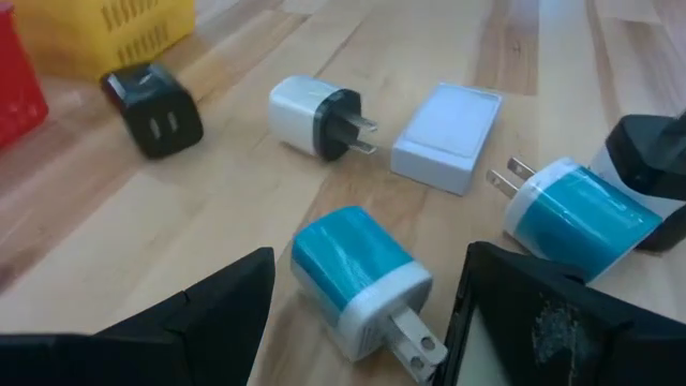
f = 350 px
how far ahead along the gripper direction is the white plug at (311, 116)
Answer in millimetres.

63

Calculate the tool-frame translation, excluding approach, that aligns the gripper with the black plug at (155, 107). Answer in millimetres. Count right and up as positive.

-99, 39

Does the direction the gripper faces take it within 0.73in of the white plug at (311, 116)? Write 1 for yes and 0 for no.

0

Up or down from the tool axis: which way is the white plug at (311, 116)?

up

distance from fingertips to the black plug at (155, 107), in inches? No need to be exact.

5

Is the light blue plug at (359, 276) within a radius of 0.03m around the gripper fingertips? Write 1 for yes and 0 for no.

1

